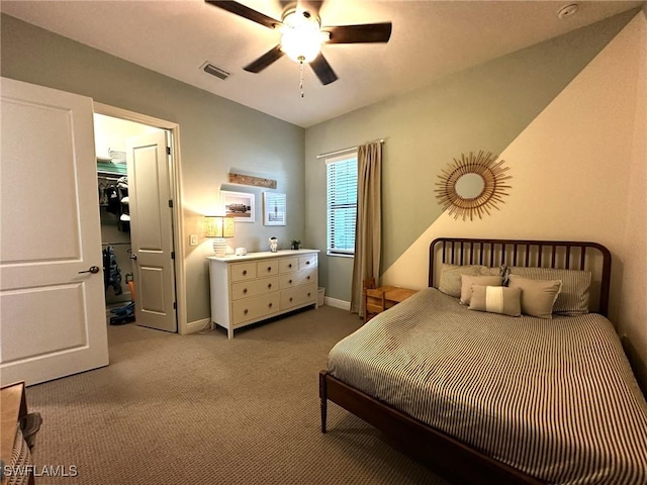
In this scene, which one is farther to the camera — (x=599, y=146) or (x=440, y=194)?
(x=440, y=194)

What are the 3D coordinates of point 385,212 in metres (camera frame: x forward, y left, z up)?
(3.50, -0.83, 0.40)

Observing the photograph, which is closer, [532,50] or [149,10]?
[149,10]

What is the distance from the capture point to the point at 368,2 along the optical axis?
74.9 inches

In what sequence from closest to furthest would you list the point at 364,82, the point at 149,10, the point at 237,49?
the point at 149,10, the point at 237,49, the point at 364,82

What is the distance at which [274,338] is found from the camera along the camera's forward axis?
9.84ft

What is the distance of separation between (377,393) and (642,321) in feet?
6.06

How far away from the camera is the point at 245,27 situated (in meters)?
2.12

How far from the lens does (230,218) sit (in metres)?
3.19

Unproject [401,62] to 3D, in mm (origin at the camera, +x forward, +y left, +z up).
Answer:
(2611, -776, 1788)

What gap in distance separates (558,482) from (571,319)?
1.51m

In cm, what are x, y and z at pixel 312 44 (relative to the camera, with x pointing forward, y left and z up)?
(185, 7, 139)

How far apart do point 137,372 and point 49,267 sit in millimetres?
1127

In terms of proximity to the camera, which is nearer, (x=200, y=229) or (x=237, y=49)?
(x=237, y=49)

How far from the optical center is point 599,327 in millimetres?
1756

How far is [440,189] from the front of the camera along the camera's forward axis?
3.03 metres

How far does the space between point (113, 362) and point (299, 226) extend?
2853 millimetres

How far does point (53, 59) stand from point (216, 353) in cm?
297

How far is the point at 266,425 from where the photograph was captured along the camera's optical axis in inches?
67.4

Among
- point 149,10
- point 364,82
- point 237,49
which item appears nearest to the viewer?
point 149,10

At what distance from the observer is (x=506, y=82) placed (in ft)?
8.40

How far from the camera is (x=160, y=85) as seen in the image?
2832mm

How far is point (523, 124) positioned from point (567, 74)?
0.46m
